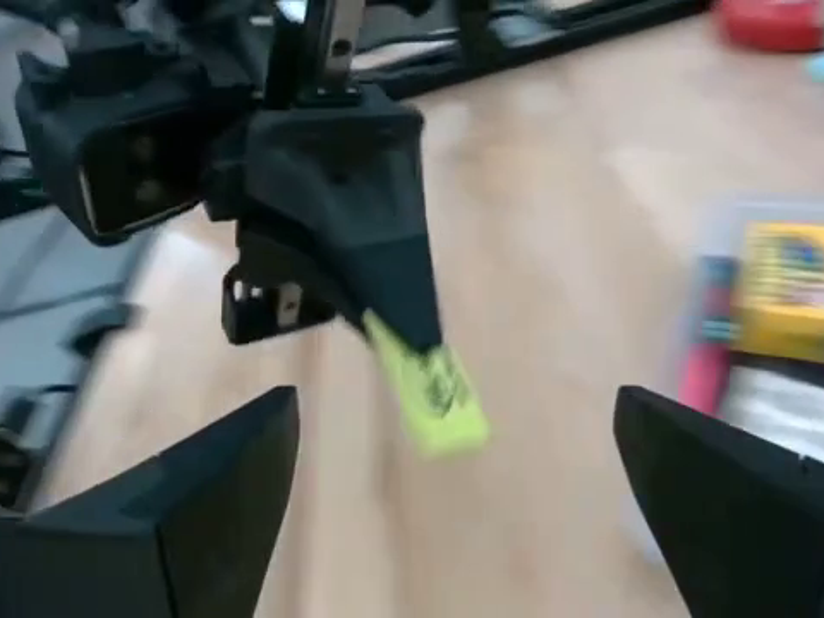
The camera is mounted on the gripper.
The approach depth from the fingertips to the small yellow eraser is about 3.3 cm.
